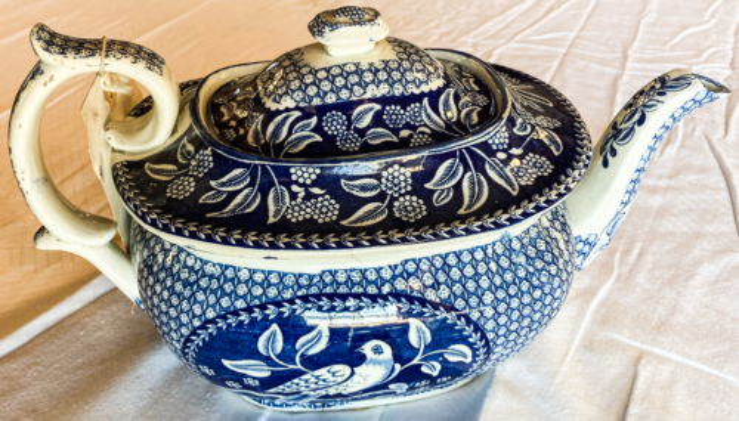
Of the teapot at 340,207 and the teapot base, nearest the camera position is the teapot.
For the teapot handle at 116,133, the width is 6 cm.
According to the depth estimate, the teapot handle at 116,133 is 41 cm from the camera.
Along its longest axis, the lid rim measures 12 cm.
